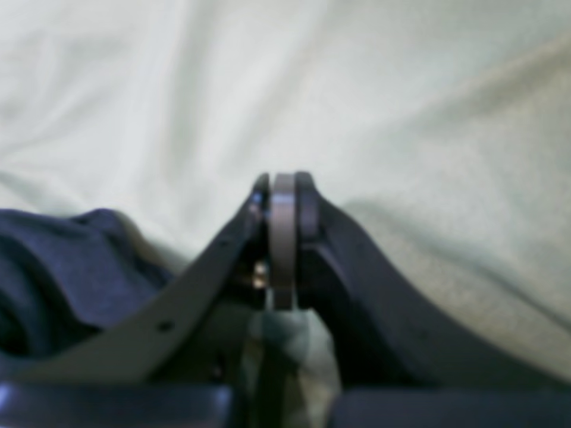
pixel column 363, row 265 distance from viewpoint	2.9 in
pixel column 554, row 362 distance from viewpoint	4.7 in
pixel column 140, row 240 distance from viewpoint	6.9 in
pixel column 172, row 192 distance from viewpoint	7.0 in
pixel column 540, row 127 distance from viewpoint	5.4 in
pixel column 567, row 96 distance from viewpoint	5.3 in
